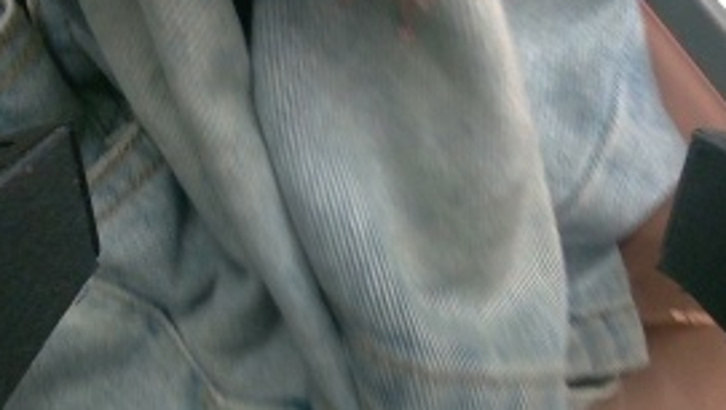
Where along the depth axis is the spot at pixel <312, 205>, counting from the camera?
0.094 meters.
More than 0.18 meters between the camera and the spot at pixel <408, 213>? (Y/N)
N.
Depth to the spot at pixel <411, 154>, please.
0.098 meters.
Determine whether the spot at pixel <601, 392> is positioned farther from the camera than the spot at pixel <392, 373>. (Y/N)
Y.
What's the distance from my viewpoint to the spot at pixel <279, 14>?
0.099 meters.
